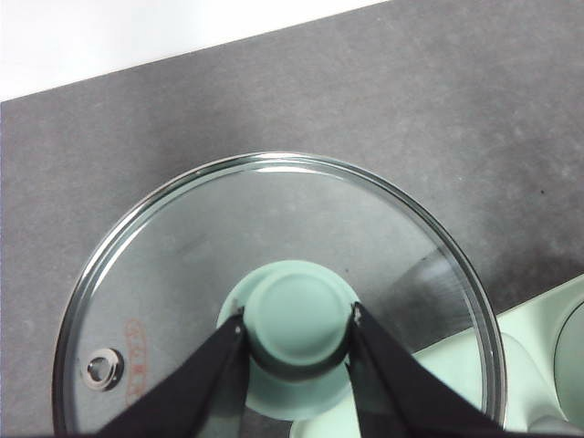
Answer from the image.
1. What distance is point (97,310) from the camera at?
14.3 centimetres
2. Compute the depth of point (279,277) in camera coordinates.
11.1 centimetres
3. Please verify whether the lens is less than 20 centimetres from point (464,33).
no
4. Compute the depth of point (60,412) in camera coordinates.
13.2 centimetres
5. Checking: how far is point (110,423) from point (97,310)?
8.2 centimetres
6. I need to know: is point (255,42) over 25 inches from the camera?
no
